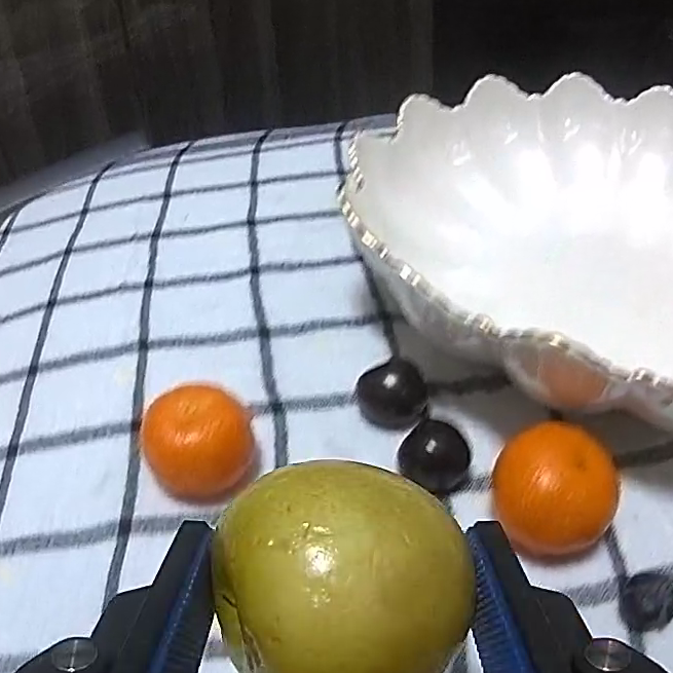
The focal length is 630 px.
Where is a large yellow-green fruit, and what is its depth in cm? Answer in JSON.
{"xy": [343, 573], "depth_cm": 8.9}
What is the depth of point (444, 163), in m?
0.354
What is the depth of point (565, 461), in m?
0.196
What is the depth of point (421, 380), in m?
0.258
